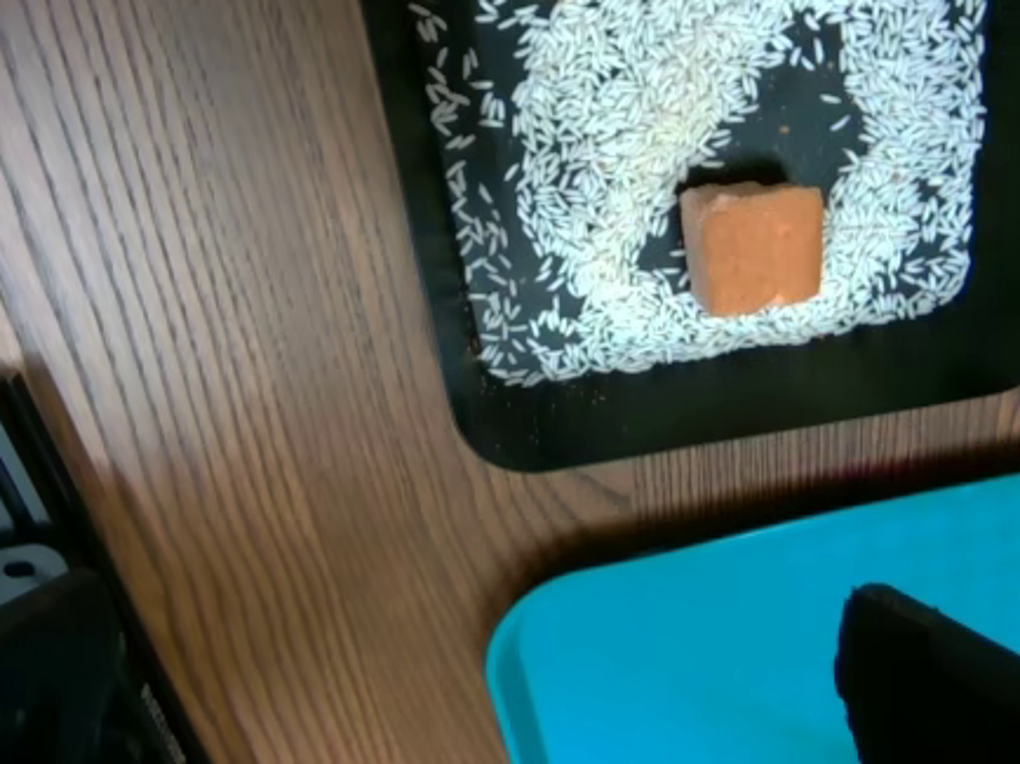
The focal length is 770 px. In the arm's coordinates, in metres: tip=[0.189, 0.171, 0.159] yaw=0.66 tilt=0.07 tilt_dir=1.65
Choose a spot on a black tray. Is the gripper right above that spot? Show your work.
Black tray: at (960, 353)
Going straight down, the gripper lands at: (458, 253)
Gap right in the image ≈ 0.173 m
Gap up in the image ≈ -0.034 m
Image right, in the arm's axes = (cos(yaw), sin(yaw)) = (cos(0.66), sin(0.66)) = (0.790, 0.613)
Image up, in the arm's axes = (-sin(yaw), cos(yaw)) = (-0.613, 0.790)
Move = gap right × image right + gap up × image up = 0.173 × (0.790, 0.613) + (-0.034) × (-0.613, 0.790) = (0.158, 0.079) m
New position = tip + move = (0.189, 0.171) + (0.158, 0.079) = (0.347, 0.250) m
Distance to move = √(0.158² + 0.079²) = 0.177 m
Lined up (within 0.02 m)? 0.177 ≥ 0.02, so no
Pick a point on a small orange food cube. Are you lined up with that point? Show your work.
Small orange food cube: at (750, 224)
Going straight down, the gripper lands at: (458, 253)
Gap right in the image ≈ 0.084 m
Gap up in the image ≈ 0.016 m
Image right, in the arm's axes = (cos(yaw), sin(yaw)) = (cos(0.66), sin(0.66)) = (0.790, 0.613)
Image up, in the arm's axes = (-sin(yaw), cos(yaw)) = (-0.613, 0.790)
Move = gap right × image right + gap up × image up = 0.084 × (0.790, 0.613) + 0.016 × (-0.613, 0.790) = (0.057, 0.064) m
New position = tip + move = (0.189, 0.171) + (0.057, 0.064) = (0.246, 0.235) m
Distance to move = √(0.057² + 0.064²) = 0.086 m
Lined up (within 0.02 m)? 0.086 ≥ 0.02, so no
